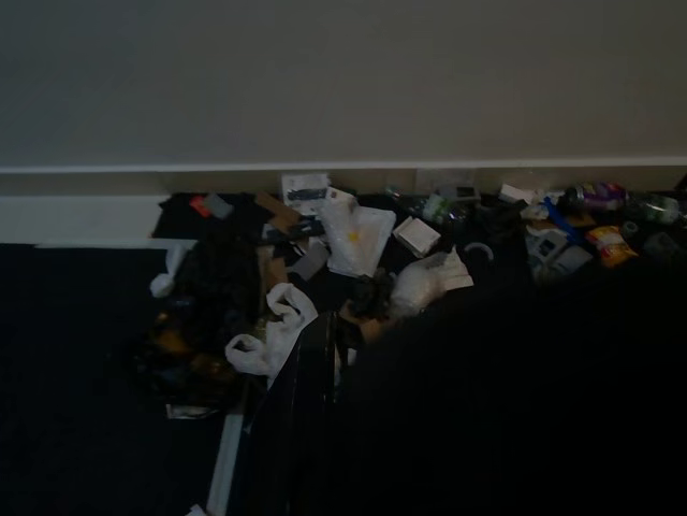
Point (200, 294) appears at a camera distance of 789 millimeters.
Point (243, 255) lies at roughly 833 millimeters from the camera.
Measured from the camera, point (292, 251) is 891 millimeters away.
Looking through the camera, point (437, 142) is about 836 millimeters away.
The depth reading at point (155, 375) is 728 millimeters.
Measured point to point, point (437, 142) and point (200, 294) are 522 millimeters apart.
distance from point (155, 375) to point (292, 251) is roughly 338 millimeters
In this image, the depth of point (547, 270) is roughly 798 millimeters.
